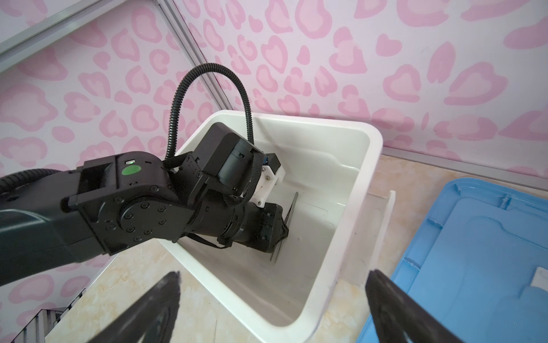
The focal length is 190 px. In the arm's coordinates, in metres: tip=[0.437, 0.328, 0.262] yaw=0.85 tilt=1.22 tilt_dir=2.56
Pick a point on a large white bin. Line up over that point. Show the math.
Large white bin: at (322, 229)
Spot straight below the gripper: (306, 308)
Gap right in the picture: about 0.009 m
Gap up in the picture: about 0.134 m
Picture right, in the arm's axes = (cos(yaw), sin(yaw)) = (cos(0.85), sin(0.85)) = (0.660, 0.751)
Picture up, in the arm's axes = (-sin(yaw), cos(yaw)) = (-0.751, 0.660)
Move = gap right * picture right + gap up * picture up = 0.009 * (0.660, 0.751) + 0.134 * (-0.751, 0.660) = (-0.095, 0.095) m
Target = tip + move = (0.437, 0.328) + (-0.095, 0.095) = (0.342, 0.423) m
Length of the move = sqrt((-0.095)^2 + 0.095^2) = 0.134 m
Lined up to begin with (within 0.02 m)? 0.134 >= 0.02, so no
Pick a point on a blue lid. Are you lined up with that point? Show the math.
Blue lid: at (476, 254)
Spot straight below the gripper: (306, 308)
Gap right in the picture: about 0.203 m
Gap up in the picture: about 0.067 m
Picture right, in the arm's axes = (cos(yaw), sin(yaw)) = (cos(0.85), sin(0.85)) = (0.660, 0.751)
Picture up, in the arm's axes = (-sin(yaw), cos(yaw)) = (-0.751, 0.660)
Move = gap right * picture right + gap up * picture up = 0.203 * (0.660, 0.751) + 0.067 * (-0.751, 0.660) = (0.084, 0.197) m
Target = tip + move = (0.437, 0.328) + (0.084, 0.197) = (0.521, 0.525) m
Length of the move = sqrt(0.084^2 + 0.197^2) = 0.214 m
Lined up (within 0.02 m)? 0.214 >= 0.02, so no
